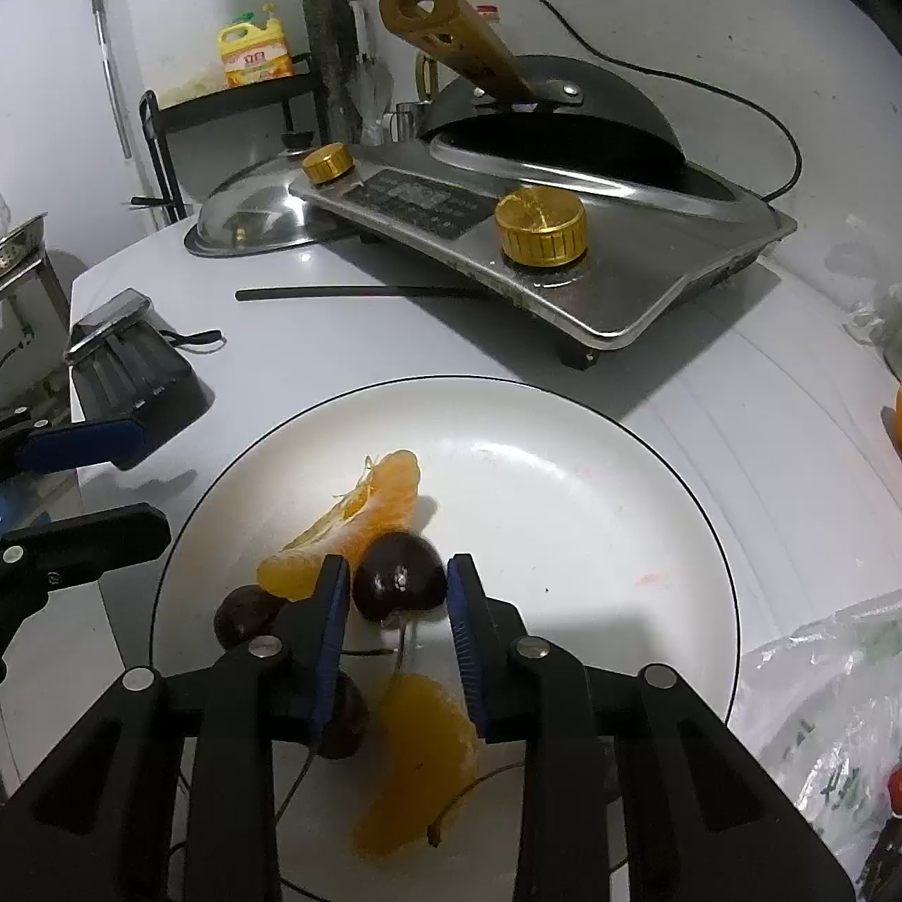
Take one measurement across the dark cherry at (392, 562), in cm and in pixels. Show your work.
Physical size ≈ 2.4 cm
Edge pixels: (385, 534), (405, 610)
Apparent size = √((405 - 385)² + (610 - 534)²) = 79 px
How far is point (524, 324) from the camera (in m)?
0.251
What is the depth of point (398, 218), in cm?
22.2
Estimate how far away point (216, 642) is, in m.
0.124
